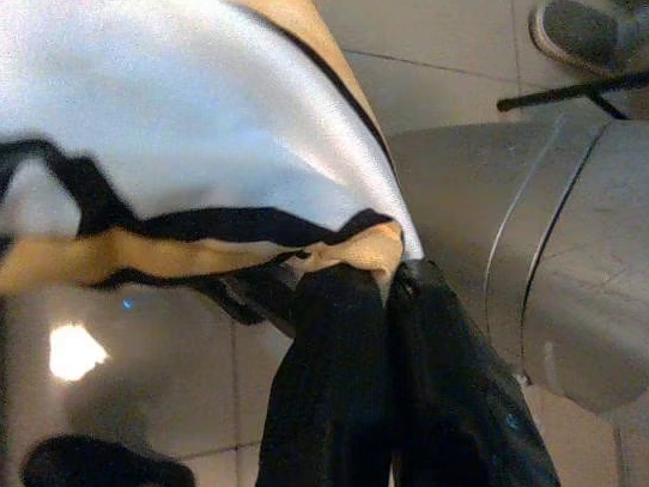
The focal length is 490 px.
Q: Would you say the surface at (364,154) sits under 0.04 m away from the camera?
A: No
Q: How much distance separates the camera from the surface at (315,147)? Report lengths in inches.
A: Roughly 3.5 in
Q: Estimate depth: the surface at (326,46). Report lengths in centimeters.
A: Roughly 10.4 cm
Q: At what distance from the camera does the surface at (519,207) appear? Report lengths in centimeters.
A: Roughly 14.8 cm
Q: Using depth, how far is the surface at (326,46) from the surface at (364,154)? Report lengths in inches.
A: Roughly 1.2 in
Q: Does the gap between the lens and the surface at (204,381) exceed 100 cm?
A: No
